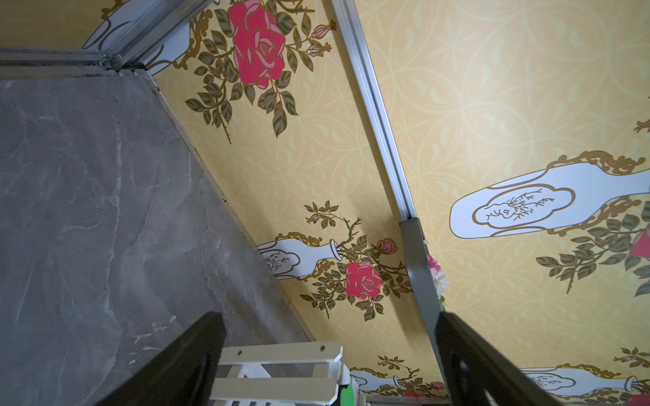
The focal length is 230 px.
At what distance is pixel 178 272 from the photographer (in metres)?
0.410

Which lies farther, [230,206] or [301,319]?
[301,319]

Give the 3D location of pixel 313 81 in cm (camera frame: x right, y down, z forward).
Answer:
(-2.3, -19.6, 40.8)

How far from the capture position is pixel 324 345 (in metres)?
0.274

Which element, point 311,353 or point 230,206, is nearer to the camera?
point 311,353

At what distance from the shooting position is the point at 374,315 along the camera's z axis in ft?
2.179

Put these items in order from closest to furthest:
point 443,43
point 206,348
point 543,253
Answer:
point 206,348, point 443,43, point 543,253

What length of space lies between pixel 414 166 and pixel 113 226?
0.513 m

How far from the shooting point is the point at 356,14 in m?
0.323

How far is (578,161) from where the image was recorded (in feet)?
1.248

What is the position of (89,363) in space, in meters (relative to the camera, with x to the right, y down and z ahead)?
(-0.299, 0.197, 0.285)

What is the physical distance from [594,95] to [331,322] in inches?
29.44

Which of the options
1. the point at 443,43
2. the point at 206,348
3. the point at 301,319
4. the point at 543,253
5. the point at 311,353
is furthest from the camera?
the point at 301,319

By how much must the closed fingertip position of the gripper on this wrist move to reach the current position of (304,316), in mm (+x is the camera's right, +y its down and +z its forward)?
(-70, 309, 633)

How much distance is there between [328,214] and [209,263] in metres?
0.272

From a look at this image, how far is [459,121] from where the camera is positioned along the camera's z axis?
38.8cm

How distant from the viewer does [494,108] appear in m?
0.369

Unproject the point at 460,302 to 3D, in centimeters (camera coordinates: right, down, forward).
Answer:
(33.9, 25.1, 57.3)

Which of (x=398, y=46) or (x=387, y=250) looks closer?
(x=398, y=46)

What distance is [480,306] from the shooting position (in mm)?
565

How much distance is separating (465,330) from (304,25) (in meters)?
0.432

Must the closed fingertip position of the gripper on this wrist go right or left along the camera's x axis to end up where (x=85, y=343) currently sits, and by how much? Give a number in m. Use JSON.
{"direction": "left", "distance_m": 0.305}

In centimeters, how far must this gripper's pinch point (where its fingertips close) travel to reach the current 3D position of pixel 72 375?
38.1

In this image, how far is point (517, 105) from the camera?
0.360 m

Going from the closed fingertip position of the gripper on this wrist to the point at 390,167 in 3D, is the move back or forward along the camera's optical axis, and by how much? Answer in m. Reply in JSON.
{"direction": "forward", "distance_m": 0.322}

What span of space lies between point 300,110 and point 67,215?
1.214 feet

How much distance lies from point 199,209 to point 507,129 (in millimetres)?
597
